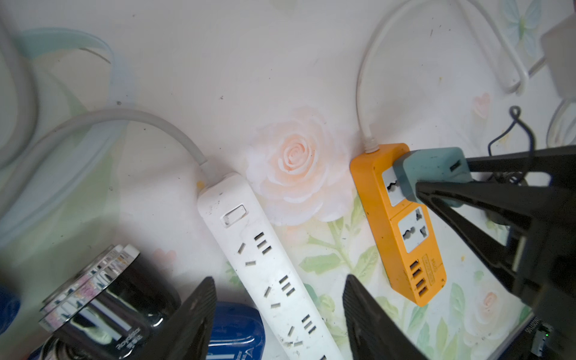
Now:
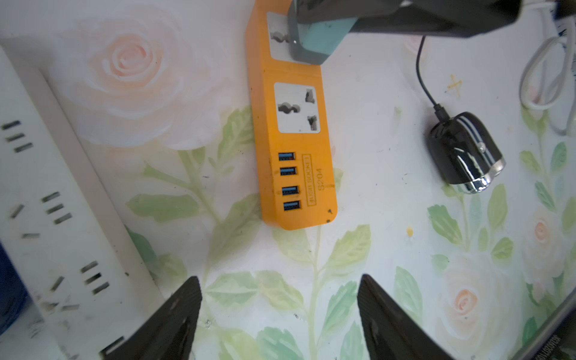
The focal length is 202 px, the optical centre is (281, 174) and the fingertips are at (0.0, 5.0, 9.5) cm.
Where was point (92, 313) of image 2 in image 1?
[309, 344]
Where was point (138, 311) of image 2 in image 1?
[331, 340]
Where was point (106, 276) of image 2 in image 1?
[314, 322]
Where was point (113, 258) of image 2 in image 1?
[316, 311]
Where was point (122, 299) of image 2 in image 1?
[322, 334]
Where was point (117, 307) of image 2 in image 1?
[321, 339]
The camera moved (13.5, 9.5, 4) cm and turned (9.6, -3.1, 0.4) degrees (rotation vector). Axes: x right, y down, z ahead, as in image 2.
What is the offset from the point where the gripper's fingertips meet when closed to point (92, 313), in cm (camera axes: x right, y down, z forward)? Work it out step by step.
In image 1: (309, 344)
Lens distortion: small
With the camera's turn undone = (309, 344) rotated by (-9.6, 3.1, -0.4) degrees = (328, 414)
Parallax in x = 328 − 92 = 236 px
Pixels from centre = 328 − 281 = 47 px
Depth = (focal length × move right − pixels from centre × move ahead) ÷ parallax = (202 × 13.5 − 47 × 4) ÷ 236 = (2727 − 188) ÷ 236 = 2539 ÷ 236 = 10.8 cm
Right of the camera ≈ -10.1 cm
Down from the camera ≈ 7.0 cm
From the fingertips = (right, down, depth) − fingertips = (-10.1, 7.0, 10.8) − (0.0, 5.0, 9.5) = (-10.1, 2.0, 1.3) cm
Is that point where the fingertips would close? no
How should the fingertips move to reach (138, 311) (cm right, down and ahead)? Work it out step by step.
In image 1: (331, 340)
Lens distortion: small
With the camera's turn undone = (331, 340) rotated by (-9.6, 3.1, -0.4) degrees = (355, 410)
Parallax in x = 355 − 138 = 217 px
Pixels from centre = 355 − 281 = 74 px
Depth = (focal length × move right − pixels from centre × move ahead) ÷ parallax = (202 × 13.5 − 74 × 4) ÷ 217 = (2727 − 296) ÷ 217 = 2431 ÷ 217 = 11.2 cm
Right of the camera ≈ -8.0 cm
Down from the camera ≈ 7.1 cm
From the fingertips = (right, down, depth) − fingertips = (-8.0, 7.1, 11.2) − (0.0, 5.0, 9.5) = (-8.0, 2.1, 1.7) cm
Is that point where the fingertips would close? no
